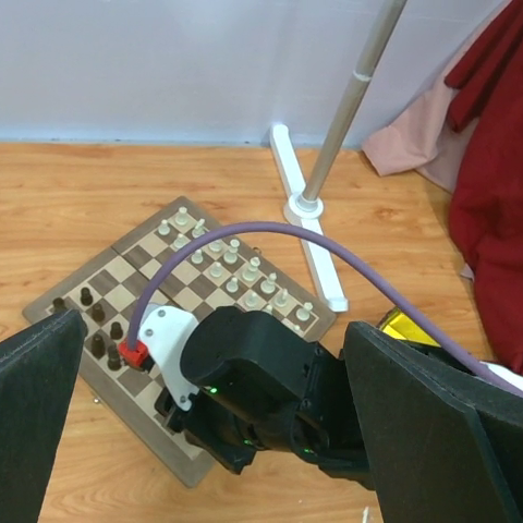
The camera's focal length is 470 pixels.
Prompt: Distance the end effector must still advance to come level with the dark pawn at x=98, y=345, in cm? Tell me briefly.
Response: Something like 19.9 cm.

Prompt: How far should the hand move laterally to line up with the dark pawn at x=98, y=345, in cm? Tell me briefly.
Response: Maybe 13.9 cm to the left.

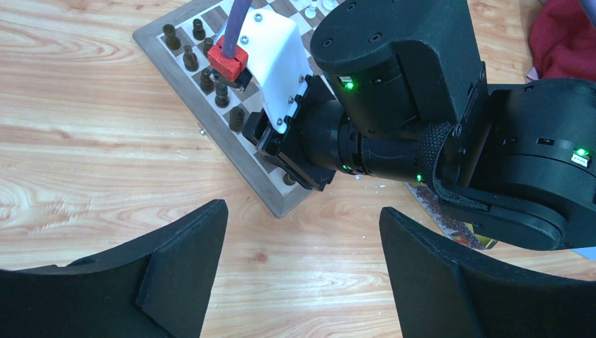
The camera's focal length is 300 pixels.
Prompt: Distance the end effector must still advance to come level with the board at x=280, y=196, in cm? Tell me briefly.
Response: Something like 13.5 cm.

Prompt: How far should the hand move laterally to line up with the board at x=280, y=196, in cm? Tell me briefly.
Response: Maybe 3.1 cm to the left.

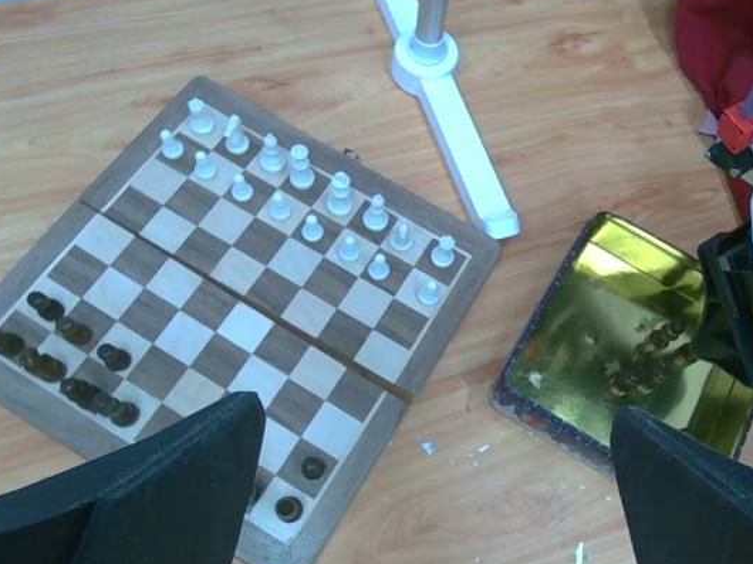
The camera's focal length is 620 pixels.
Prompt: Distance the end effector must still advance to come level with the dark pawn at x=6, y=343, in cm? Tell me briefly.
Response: Something like 16.6 cm.

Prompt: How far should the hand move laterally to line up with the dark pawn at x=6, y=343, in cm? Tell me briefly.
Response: Maybe 28.5 cm to the left.

